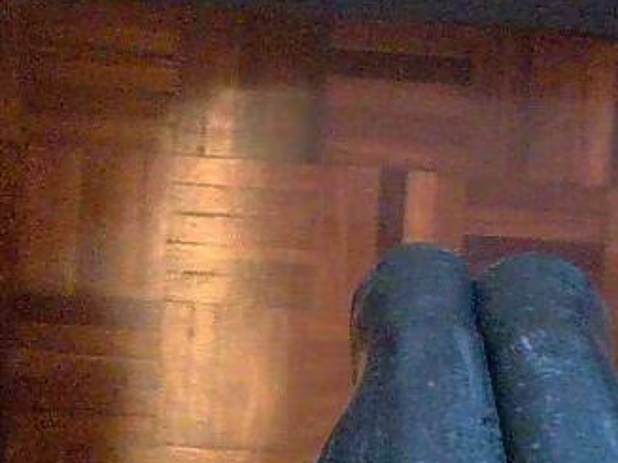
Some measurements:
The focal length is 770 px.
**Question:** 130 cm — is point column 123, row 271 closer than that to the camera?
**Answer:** yes

